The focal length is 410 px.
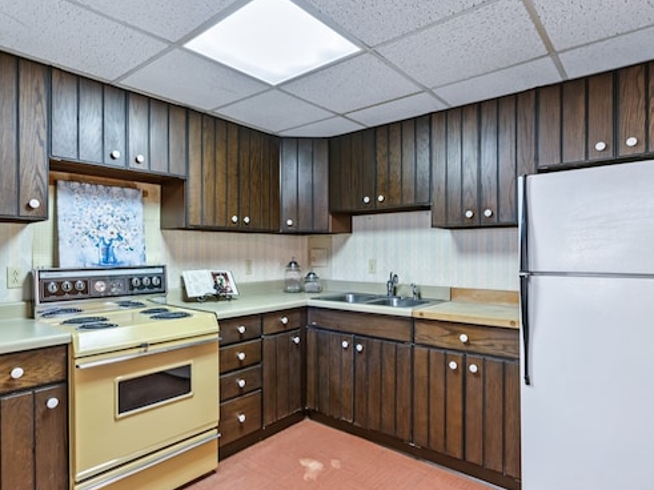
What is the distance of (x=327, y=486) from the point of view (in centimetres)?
219

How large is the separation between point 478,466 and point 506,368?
59cm

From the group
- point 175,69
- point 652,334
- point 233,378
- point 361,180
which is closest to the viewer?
point 652,334

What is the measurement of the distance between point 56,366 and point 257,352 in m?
1.16

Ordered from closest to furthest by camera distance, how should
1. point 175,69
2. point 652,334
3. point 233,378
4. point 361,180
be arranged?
point 652,334
point 175,69
point 233,378
point 361,180

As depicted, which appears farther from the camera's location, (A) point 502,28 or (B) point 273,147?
(B) point 273,147

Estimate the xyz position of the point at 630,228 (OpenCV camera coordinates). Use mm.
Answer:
(1211, -66, 1688)

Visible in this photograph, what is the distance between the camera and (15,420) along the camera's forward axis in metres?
1.60

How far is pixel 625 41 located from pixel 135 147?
2.51 metres

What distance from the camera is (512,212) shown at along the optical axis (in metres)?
2.46

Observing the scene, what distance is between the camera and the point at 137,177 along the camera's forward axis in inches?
101

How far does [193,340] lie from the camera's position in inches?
83.7

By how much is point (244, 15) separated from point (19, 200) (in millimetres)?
1380

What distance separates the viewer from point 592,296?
1.76 m

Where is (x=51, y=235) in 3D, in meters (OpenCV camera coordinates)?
(-1.59, -0.06, 2.28)

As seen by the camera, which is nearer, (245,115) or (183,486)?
(183,486)

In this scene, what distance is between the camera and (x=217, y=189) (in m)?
2.82

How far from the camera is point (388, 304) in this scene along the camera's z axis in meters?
3.16

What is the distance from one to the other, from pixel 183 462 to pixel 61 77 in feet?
6.85

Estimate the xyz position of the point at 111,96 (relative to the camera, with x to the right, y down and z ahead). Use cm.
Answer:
(-121, -83, 224)

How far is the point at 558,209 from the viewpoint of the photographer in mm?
1854

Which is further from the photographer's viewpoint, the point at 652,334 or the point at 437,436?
the point at 437,436

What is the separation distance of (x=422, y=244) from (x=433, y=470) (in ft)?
4.98
